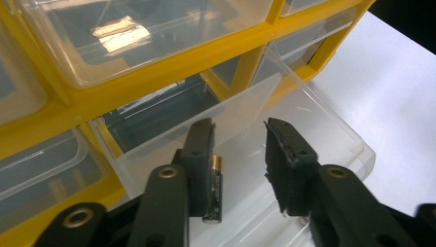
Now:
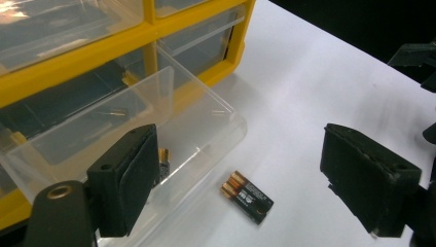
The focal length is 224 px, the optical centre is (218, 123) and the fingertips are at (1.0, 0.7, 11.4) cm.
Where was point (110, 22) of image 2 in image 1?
[226, 17]
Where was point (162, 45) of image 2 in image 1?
[274, 49]
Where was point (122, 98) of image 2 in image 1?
[225, 106]
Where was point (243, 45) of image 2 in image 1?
[334, 53]
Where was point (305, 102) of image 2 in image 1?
[390, 125]
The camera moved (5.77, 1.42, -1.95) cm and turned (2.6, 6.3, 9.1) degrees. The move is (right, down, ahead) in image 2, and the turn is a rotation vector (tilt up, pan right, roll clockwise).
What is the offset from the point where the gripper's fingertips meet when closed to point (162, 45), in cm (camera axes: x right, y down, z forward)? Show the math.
In image 1: (274, 49)
Lens distortion: small
Without the rotation = (274, 49) rotated by (-2.6, -6.3, -9.1) degrees = (237, 56)
Shift in x = 237 - 162 = 75 px
Pixels from centre = 237 - 218 = 19 px
Depth = (focal length × move right - pixels from centre × move ahead) / shift = (224 × 5.77 - 19 × (-1.95)) / 75 = (1292.48 - (-37.05)) / 75 = 1329.53 / 75 = 17.7 cm
Right of the camera = (x - centre x) × depth / focal length = (162 - 218) × 17.7 / 224 = -4.4 cm
Down from the camera = (y - centre y) × depth / focal length = (45 - 123) × 17.7 / 224 = -6.2 cm
Offset = (right, down, depth) - fingertips = (-4.4, -6.2, 17.7) - (1.0, 0.7, 11.4) = (-5.4, -6.9, 6.3) cm
Between the fingers? no
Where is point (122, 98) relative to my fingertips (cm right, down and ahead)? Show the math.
In image 1: (225, 106)
Lens distortion: small
Without the rotation = (225, 106) rotated by (-2.6, -6.3, -9.1) degrees = (198, 117)
Shift in x = 198 - 122 = 76 px
Pixels from centre = 198 - 218 = -20 px
Depth = (focal length × move right - pixels from centre × move ahead) / shift = (224 × 5.77 - (-20) × (-1.95)) / 76 = (1292.48 - 39) / 76 = 1253.48 / 76 = 16.5 cm
Right of the camera = (x - centre x) × depth / focal length = (122 - 218) × 16.5 / 224 = -7.1 cm
Down from the camera = (y - centre y) × depth / focal length = (98 - 123) × 16.5 / 224 = -1.8 cm
Offset = (right, down, depth) - fingertips = (-7.1, -1.8, 16.5) - (1.0, 0.7, 11.4) = (-8.1, -2.5, 5.1) cm
Between the fingers? no
